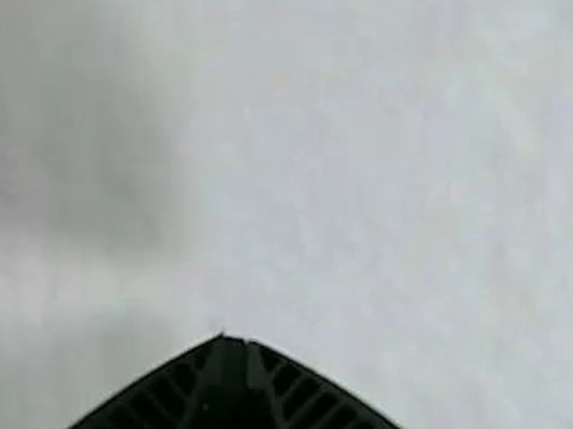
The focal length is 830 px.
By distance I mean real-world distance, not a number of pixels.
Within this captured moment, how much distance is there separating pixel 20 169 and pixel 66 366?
0.04 m

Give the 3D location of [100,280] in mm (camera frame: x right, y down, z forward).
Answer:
(-31, 11, 139)

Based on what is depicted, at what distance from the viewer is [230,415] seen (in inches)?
4.70

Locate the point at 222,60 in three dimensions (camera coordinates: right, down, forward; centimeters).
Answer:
(-0.9, -2.3, 12.2)

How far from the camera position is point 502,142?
0.431 ft

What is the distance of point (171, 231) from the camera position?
136 mm

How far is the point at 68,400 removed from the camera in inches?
5.90

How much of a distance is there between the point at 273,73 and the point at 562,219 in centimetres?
5.5

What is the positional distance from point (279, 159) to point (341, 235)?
0.058 feet

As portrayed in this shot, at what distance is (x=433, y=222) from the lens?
0.453 feet

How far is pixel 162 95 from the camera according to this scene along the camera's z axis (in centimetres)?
12.3

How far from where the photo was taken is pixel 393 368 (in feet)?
0.50

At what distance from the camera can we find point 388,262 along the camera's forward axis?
142 millimetres

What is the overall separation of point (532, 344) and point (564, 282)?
1.4 cm

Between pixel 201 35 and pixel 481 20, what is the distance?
0.04 m

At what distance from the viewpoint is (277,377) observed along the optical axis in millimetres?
118

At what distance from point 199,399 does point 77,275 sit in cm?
3.7

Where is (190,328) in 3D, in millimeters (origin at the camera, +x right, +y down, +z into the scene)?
(-17, 20, 146)
